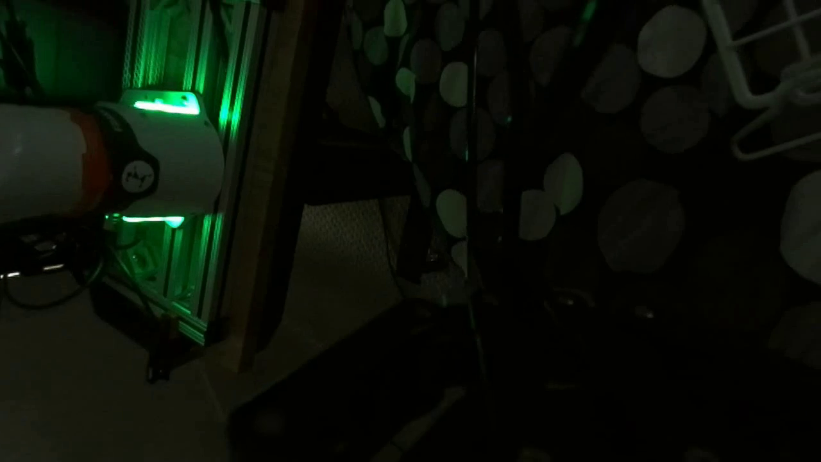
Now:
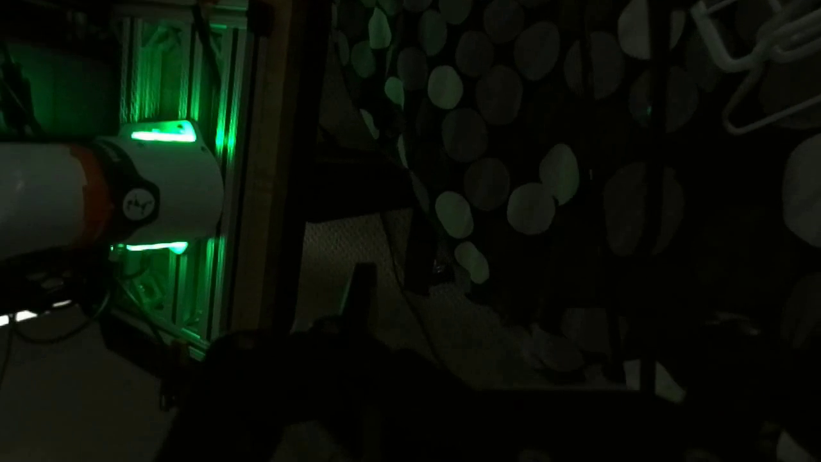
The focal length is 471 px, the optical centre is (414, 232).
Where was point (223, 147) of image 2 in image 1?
[227, 124]
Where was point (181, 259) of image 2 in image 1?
[177, 233]
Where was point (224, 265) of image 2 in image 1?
[219, 243]
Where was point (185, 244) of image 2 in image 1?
[181, 218]
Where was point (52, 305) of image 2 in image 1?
[44, 269]
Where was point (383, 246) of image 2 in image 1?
[379, 229]
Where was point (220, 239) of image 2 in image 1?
[218, 216]
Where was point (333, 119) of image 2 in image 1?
[337, 98]
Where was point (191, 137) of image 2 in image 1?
[194, 110]
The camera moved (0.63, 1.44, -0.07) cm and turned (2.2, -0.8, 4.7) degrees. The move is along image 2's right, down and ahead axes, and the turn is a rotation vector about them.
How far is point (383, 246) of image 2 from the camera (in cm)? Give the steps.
Match in image 1: (379, 229)
Lens distortion: small
Corrected for the turn = (379, 229) rotated by (-2.2, 0.8, -4.7) degrees = (386, 250)
Disparity in y = 250 - 246 = 4 px, too small to triangulate
Depth: about 142.1 cm
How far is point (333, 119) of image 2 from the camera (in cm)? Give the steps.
Match in image 1: (337, 98)
Lens distortion: small
Corrected for the turn = (337, 98) rotated by (-2.2, 0.8, -4.7) degrees = (335, 124)
Disparity in y = 124 - 119 = 5 px, too small to triangulate
Depth: about 140.6 cm
